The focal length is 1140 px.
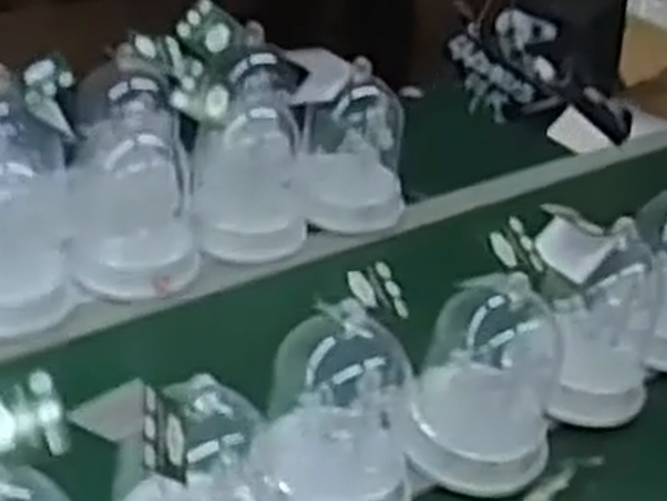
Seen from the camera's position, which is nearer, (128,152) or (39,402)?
(39,402)

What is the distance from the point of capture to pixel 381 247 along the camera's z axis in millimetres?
1459

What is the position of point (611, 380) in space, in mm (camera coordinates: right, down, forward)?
(292, 137, 1195)

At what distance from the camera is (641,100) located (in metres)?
1.863

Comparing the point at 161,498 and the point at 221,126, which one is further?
the point at 221,126

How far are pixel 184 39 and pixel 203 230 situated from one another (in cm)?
27.2

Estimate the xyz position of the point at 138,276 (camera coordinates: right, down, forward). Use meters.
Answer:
(-0.222, 0.030, 1.306)

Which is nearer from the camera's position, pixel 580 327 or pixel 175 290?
pixel 580 327

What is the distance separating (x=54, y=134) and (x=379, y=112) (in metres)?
0.417

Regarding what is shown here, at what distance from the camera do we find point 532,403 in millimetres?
1117

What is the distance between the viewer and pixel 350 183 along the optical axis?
1521mm

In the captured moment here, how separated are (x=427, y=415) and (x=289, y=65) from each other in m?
0.587

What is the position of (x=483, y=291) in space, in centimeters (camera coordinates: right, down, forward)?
(14.2, 3.9, 108.0)

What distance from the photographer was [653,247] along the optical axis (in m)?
1.304

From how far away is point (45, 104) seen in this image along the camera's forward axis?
130.2cm

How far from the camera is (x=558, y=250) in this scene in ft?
3.850

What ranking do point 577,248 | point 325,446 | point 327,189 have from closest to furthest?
point 325,446
point 577,248
point 327,189

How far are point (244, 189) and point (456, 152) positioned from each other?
22.41 inches

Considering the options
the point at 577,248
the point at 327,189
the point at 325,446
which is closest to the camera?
the point at 325,446

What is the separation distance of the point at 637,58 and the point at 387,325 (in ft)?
3.254

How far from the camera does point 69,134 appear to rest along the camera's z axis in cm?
133.0

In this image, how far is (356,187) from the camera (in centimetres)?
152.6

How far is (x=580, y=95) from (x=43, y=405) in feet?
1.422
